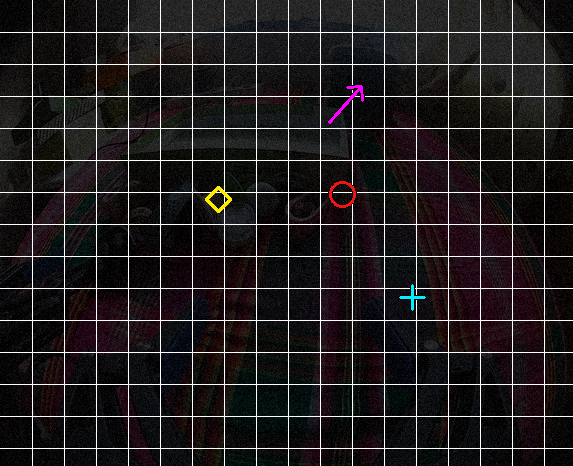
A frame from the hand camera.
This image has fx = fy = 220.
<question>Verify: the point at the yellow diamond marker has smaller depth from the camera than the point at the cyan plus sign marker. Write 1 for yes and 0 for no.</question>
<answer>0</answer>
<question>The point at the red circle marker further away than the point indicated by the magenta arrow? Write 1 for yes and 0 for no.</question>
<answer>0</answer>
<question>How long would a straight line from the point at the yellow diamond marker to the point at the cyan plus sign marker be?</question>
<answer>143 millimeters.</answer>
